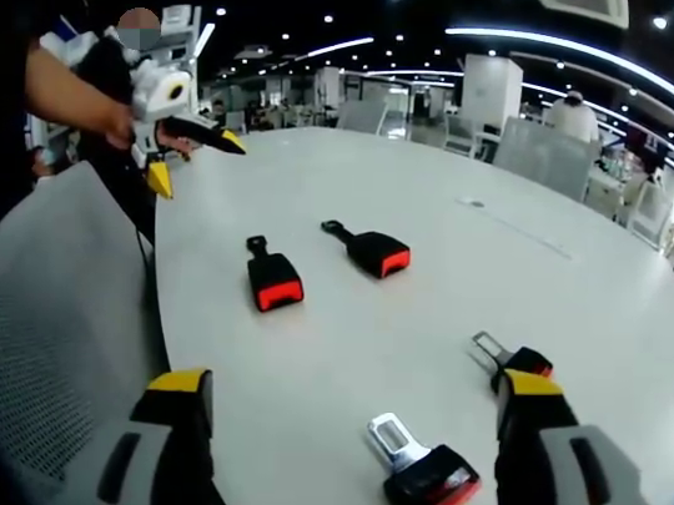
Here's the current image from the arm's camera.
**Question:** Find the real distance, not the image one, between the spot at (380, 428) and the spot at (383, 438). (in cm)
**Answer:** 0.9 cm

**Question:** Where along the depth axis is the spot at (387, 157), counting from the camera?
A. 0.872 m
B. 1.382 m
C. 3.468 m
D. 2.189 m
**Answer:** A.

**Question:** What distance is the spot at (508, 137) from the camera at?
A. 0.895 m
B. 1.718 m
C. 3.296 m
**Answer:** A.

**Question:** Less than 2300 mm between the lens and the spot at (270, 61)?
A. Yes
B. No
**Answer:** B.

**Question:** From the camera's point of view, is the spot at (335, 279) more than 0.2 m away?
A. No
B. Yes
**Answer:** B.

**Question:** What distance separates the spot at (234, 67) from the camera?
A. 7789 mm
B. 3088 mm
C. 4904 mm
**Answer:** C.

